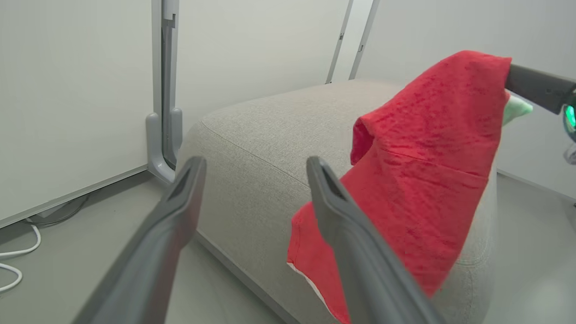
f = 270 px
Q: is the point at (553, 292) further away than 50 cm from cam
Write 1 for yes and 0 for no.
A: 1
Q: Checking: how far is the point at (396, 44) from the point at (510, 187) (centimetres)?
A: About 82.8 cm.
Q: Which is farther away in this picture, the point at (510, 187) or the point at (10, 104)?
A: The point at (510, 187).
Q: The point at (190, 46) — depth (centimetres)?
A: About 70.8 cm.
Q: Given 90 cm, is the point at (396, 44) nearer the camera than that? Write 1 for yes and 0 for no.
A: 0
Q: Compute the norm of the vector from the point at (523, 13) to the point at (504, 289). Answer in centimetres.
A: About 102.9 cm.
